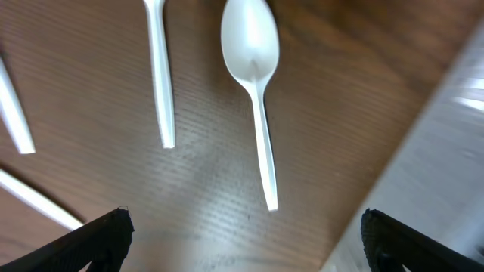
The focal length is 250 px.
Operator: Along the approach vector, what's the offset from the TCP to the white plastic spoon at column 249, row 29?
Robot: Looks like 11.1 cm.
